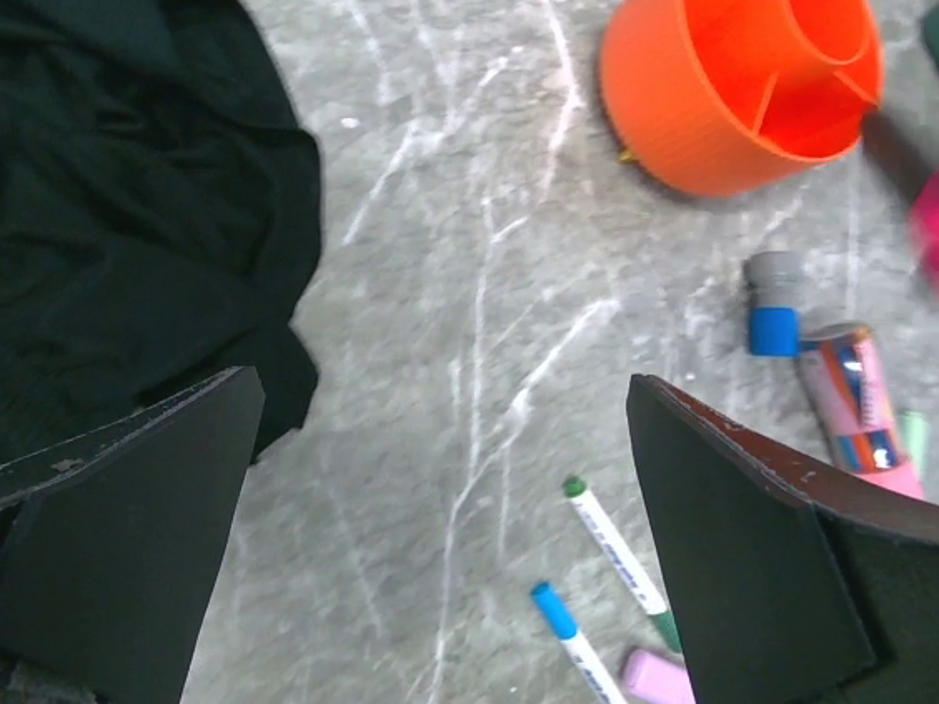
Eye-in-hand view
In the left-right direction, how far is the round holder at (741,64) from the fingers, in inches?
right by 5.8 in

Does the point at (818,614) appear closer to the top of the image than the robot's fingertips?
no

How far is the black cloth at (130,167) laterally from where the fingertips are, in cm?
left by 13.7 cm

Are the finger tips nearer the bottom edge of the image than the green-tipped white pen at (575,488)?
no

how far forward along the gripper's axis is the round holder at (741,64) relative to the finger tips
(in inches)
about 9.4 in

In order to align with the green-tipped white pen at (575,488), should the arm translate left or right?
right

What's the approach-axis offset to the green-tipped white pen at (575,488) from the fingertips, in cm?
about 7.3 cm

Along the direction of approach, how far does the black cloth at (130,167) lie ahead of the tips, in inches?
about 5.3 in

